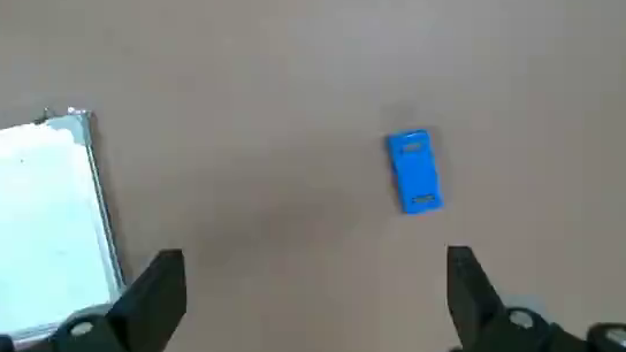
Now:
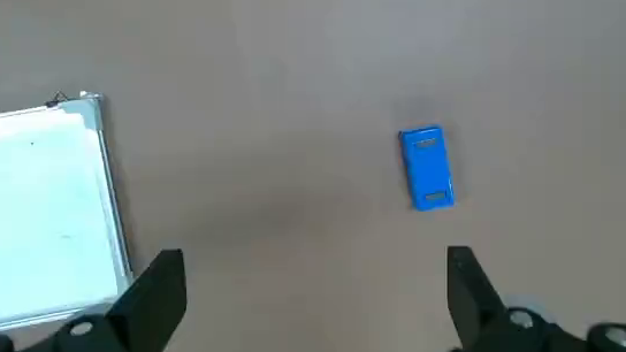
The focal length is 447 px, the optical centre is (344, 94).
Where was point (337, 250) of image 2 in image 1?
[328, 256]
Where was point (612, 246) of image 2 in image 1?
[603, 243]
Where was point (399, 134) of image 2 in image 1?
[386, 138]
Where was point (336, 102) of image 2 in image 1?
[322, 109]
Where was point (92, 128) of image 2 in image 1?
[81, 143]
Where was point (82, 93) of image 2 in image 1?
[70, 110]
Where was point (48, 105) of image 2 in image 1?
[37, 122]
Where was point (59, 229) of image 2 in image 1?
[51, 244]
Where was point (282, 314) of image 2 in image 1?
[276, 322]
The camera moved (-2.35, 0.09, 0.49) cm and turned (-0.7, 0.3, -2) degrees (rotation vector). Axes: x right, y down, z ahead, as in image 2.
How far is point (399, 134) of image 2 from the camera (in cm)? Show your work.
In image 1: (386, 138)
Lens distortion: small
Without the rotation = (386, 138) rotated by (0.7, -0.3, 2) degrees = (382, 134)
Disparity in x = 382 - 399 = -17 px
Pixels from centre = 382 - 344 = 38 px
Depth = (focal length * move right - pixels from centre * move ahead) / disparity = (447 * (-2.35) - 38 * 0.49) / (-17) = (-1050.45 - 18.62) / (-17) = -1069.07 / (-17) = 62.9 cm
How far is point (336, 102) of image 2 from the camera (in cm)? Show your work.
In image 1: (322, 109)
Lens distortion: small
Without the rotation = (322, 109) rotated by (0.7, -0.3, 2) degrees = (319, 103)
Disparity in x = 319 - 336 = -17 px
Pixels from centre = 319 - 344 = -25 px
Depth = (focal length * move right - pixels from centre * move ahead) / disparity = (447 * (-2.35) - (-25) * 0.49) / (-17) = (-1050.45 - (-12.25)) / (-17) = -1038.2 / (-17) = 61.1 cm
